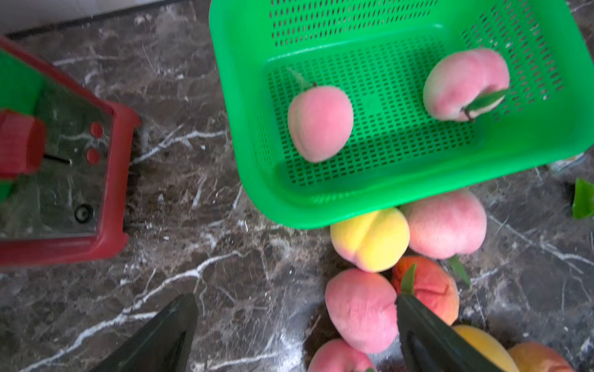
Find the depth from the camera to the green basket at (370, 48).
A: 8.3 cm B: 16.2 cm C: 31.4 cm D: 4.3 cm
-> C
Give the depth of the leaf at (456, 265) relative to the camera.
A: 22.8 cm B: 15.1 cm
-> A
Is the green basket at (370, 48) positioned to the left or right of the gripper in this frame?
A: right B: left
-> A
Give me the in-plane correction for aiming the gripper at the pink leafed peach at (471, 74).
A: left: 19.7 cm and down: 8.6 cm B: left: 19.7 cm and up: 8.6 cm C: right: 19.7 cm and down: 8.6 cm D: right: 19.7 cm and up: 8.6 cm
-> D
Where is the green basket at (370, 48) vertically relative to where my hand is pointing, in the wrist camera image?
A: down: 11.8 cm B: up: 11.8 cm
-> B
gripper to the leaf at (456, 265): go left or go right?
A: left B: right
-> B
